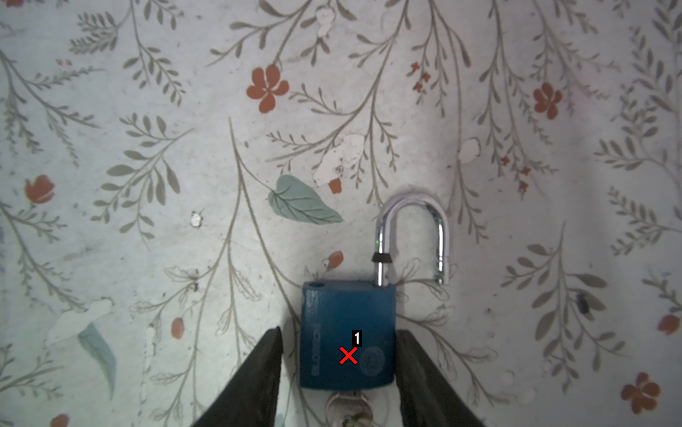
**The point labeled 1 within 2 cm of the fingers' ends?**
yep

